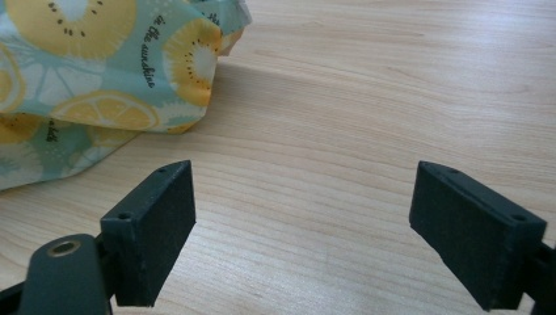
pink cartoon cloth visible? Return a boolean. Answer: false
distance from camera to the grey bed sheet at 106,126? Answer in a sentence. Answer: I can't find the grey bed sheet in this picture.
